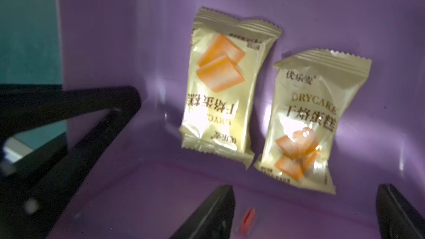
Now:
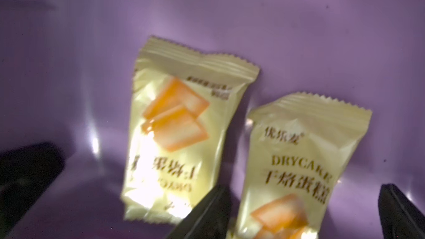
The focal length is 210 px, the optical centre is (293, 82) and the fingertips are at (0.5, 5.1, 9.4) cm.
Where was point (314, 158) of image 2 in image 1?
[324, 96]
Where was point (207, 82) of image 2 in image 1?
[243, 37]
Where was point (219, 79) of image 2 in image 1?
[253, 35]
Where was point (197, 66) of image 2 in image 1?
[236, 27]
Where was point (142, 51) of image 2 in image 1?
[196, 17]
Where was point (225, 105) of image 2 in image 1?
[257, 55]
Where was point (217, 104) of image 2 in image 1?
[251, 54]
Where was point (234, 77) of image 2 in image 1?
[263, 34]
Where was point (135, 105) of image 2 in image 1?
[193, 55]
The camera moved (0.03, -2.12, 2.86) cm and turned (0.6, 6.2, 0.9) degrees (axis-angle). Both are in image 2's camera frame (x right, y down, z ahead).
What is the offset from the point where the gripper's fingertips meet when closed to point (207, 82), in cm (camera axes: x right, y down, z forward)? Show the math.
In image 1: (243, 37)
Lens distortion: small, but non-square pixels can throw off triangulation
Depth by eye ≈ 9.9 cm
Right of the camera = (x − centre x) × depth ÷ focal length = (207 − 293) × 9.9 ÷ 210 = -4.1 cm
Down from the camera = (y − centre y) × depth ÷ focal length = (82 − 82) × 9.9 ÷ 210 = 0.0 cm
Offset = (right, down, depth) − fingertips = (-4.1, 0.0, 9.9) − (0.5, 5.1, 9.4) = (-4.6, -5.1, 0.5) cm
Would closing now pinch that exact spot? no
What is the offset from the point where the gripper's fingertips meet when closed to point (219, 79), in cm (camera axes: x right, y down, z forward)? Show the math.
In image 1: (253, 35)
Lens distortion: small, but non-square pixels can throw off triangulation
Depth by eye ≈ 10.1 cm
Right of the camera = (x − centre x) × depth ÷ focal length = (219 − 293) × 10.1 ÷ 210 = -3.6 cm
Down from the camera = (y − centre y) × depth ÷ focal length = (79 − 82) × 10.1 ÷ 210 = -0.1 cm
Offset = (right, down, depth) − fingertips = (-3.6, -0.1, 10.1) − (0.5, 5.1, 9.4) = (-4.1, -5.2, 0.7) cm
Would closing now pinch that exact spot? no
